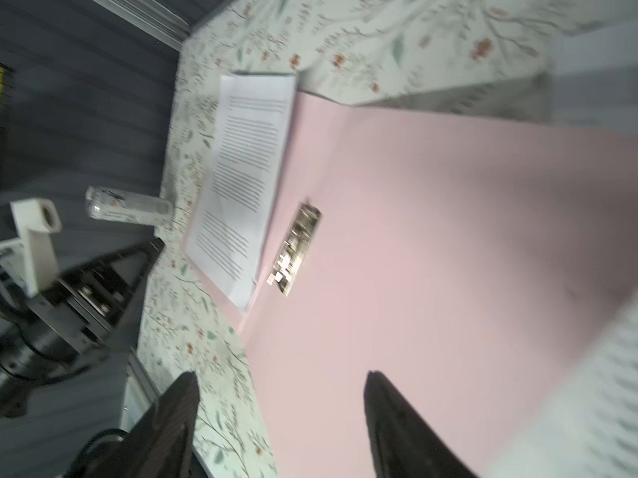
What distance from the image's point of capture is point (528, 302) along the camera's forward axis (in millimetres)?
191

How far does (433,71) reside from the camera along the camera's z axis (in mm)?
239

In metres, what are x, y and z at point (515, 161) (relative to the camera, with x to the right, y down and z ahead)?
(0.130, -0.049, 0.200)

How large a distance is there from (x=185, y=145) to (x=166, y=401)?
0.559m

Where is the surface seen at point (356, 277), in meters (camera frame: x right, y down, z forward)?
(0.033, 0.034, 0.262)

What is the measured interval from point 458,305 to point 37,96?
72.7 cm

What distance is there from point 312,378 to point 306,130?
26.0 cm

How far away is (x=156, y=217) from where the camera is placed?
50.5 centimetres

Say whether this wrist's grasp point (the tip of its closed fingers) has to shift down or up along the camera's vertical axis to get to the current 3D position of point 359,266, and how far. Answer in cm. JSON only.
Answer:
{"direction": "up", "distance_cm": 2.4}

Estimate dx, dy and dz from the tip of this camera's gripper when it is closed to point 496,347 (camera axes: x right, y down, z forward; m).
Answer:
(0.130, 0.019, 0.105)

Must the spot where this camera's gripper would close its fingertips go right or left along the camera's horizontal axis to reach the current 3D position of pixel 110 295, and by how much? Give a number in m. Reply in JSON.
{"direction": "left", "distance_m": 0.178}

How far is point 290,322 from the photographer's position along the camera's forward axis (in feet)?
1.017

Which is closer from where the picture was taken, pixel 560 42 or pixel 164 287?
pixel 560 42

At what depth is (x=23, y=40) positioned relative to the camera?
406 millimetres

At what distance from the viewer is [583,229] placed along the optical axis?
17.9cm

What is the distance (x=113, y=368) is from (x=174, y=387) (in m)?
0.753

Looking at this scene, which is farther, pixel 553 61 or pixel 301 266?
pixel 301 266

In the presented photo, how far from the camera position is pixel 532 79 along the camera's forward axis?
19.9 centimetres

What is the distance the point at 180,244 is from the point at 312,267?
1.104ft

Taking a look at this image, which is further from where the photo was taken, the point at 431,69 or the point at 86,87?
the point at 86,87

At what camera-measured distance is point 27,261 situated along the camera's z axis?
0.208 metres

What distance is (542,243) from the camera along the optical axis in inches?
7.45

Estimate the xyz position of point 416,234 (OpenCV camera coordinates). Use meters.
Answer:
(0.078, -0.004, 0.233)

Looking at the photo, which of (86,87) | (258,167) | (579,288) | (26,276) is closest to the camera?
(579,288)

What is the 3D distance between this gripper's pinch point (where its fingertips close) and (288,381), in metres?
0.236

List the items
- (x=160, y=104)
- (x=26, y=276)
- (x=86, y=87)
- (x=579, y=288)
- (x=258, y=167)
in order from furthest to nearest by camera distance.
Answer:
(x=160, y=104), (x=86, y=87), (x=258, y=167), (x=26, y=276), (x=579, y=288)

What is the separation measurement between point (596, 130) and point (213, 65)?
0.528 meters
